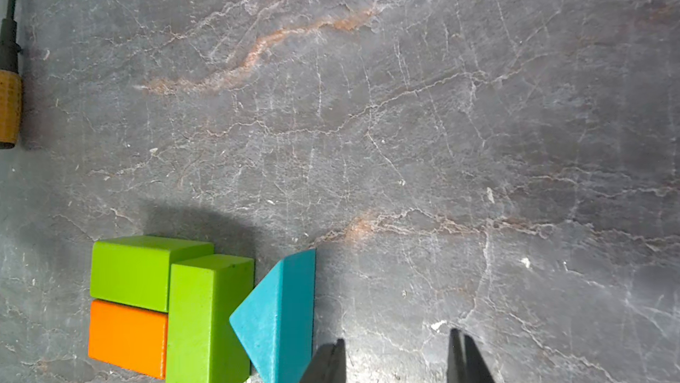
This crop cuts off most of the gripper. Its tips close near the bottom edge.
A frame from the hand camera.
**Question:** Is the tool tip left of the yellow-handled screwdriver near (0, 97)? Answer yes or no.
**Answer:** no

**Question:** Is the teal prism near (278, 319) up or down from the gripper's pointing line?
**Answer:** Move down.

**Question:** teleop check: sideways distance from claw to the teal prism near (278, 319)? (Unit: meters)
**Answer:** About 0.054 meters to the left.

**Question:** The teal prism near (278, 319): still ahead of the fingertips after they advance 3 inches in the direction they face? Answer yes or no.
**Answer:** no

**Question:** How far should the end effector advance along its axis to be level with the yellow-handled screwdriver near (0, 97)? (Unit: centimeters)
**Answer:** It's 20.9 centimeters.

